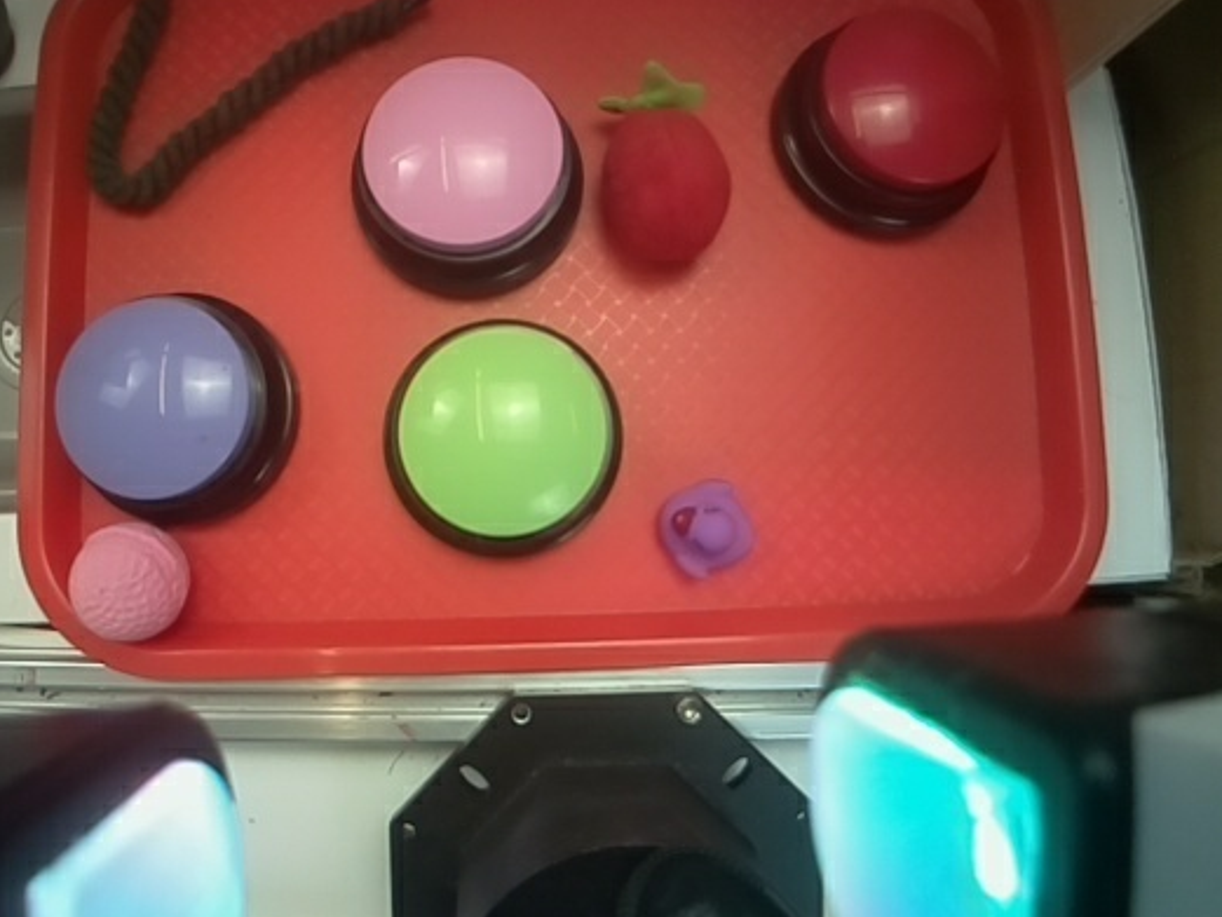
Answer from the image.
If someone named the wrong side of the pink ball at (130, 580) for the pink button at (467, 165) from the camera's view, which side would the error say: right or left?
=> left
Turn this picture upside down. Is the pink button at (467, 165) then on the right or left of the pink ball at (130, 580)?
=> left
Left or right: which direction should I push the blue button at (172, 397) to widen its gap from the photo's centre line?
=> left
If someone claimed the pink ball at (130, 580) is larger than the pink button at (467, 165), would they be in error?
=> yes
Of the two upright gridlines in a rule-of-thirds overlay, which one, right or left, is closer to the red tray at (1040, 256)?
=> right
